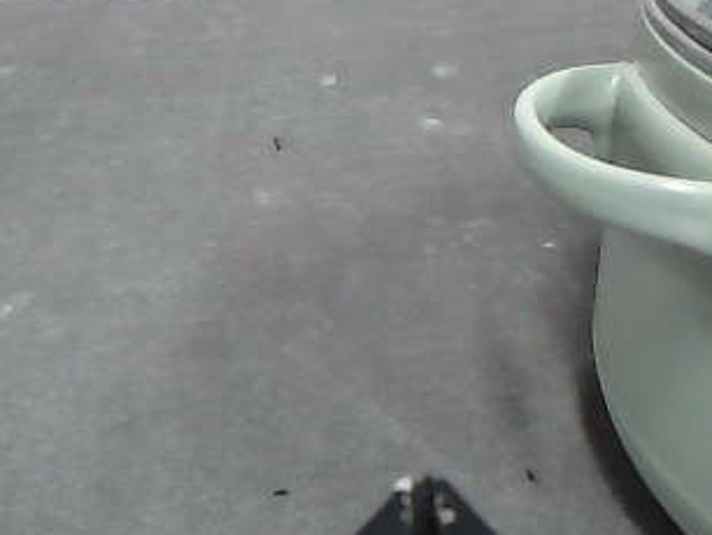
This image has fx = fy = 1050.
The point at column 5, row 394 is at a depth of 36.1 centimetres.
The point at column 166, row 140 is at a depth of 52.9 centimetres.
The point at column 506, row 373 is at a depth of 35.2 centimetres.
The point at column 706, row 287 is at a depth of 22.3 centimetres.
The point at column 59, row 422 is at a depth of 34.7 centimetres.
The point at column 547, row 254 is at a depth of 41.5 centimetres.
